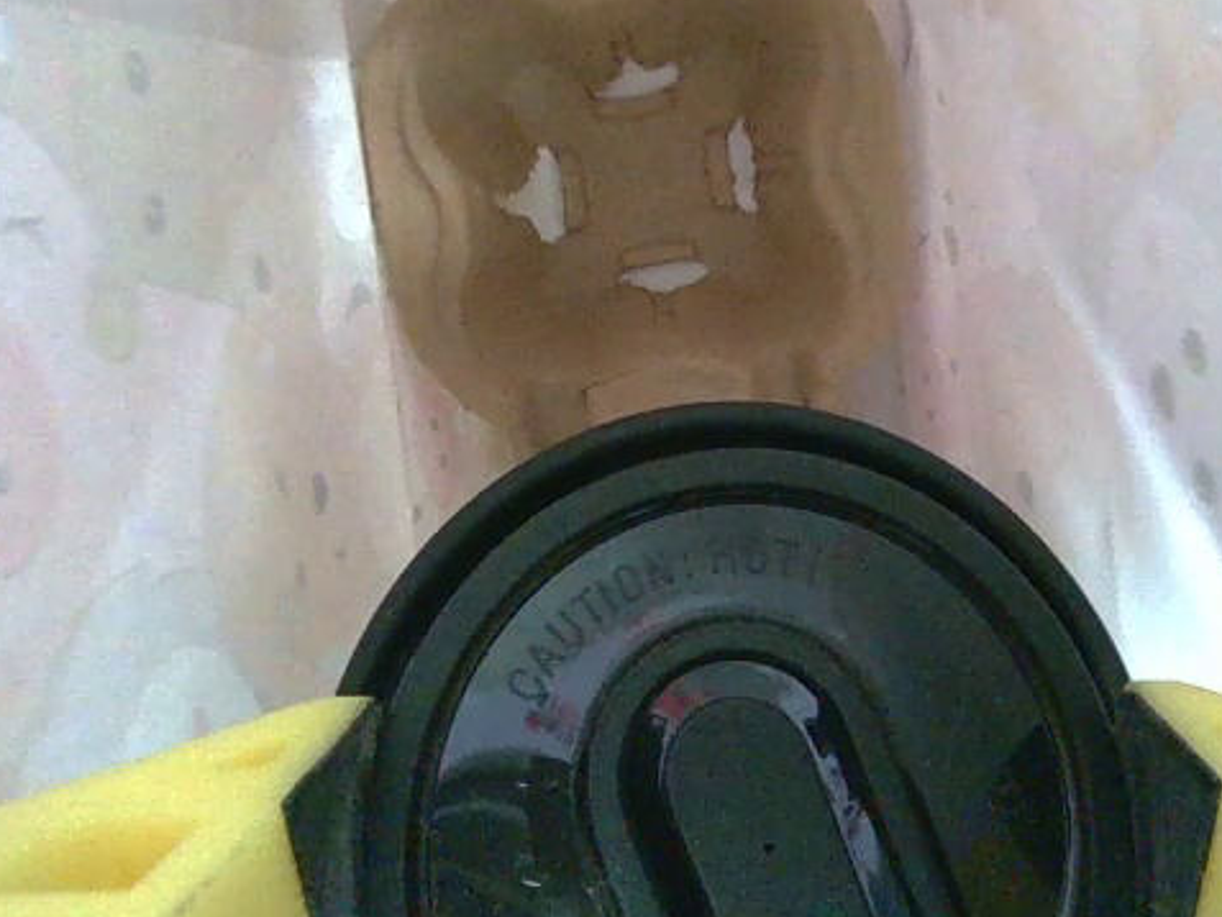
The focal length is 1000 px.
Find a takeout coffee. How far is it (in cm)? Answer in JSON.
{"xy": [741, 733], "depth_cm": 8.6}
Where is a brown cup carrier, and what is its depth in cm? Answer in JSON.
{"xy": [636, 157], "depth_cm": 24.7}
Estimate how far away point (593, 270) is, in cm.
25.2
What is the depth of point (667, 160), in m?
0.247
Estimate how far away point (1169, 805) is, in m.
0.078
